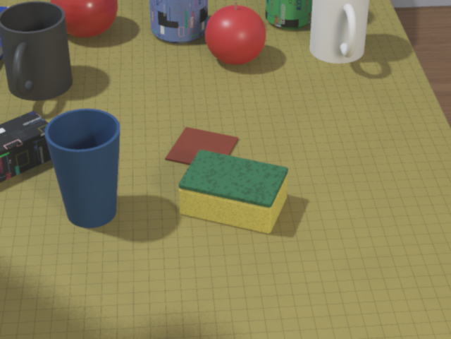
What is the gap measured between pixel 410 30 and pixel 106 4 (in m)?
1.78

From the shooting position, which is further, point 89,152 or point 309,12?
point 309,12

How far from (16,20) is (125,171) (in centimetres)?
24.5

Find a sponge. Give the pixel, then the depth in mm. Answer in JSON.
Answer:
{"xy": [233, 191], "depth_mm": 874}

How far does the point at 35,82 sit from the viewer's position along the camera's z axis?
1.05 metres

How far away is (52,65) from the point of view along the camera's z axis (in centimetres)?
104.5

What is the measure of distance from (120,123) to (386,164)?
0.29 metres

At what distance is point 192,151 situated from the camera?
38.72 inches

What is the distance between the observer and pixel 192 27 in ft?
3.78

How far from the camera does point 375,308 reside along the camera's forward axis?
0.81 meters

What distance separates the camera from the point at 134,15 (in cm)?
122.4

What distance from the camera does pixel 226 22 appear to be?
3.559 ft

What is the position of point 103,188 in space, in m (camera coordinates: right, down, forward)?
(-0.111, 0.018, 0.863)

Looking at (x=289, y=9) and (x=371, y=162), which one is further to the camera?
(x=289, y=9)

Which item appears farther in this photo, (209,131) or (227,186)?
(209,131)

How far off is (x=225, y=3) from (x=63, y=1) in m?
0.23

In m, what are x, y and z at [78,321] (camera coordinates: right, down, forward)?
(-0.124, 0.128, 0.795)

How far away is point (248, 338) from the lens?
2.559ft
